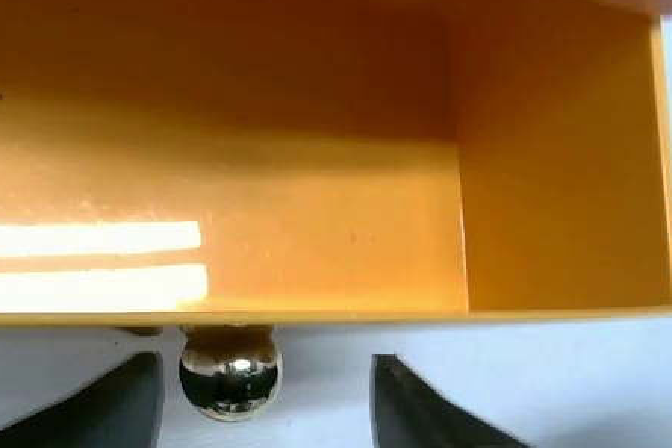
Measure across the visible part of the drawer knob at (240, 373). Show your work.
Real size: about 2.2 cm
Edges: (179, 373), (280, 373)
Apparent size = 280 - 179 = 101 px
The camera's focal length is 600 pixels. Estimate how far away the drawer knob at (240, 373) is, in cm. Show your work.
Distance from the camera = focal length * real size / apparent size = 600 * 2.2 / 101 = 13.1 cm
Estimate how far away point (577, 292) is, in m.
0.173
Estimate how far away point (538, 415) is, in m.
0.357
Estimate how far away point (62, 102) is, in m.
0.155
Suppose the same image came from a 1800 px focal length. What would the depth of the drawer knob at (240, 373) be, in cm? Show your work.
Distance from the camera = focal length * real size / apparent size = 1800 * 2.2 / 101 = 39.2 cm
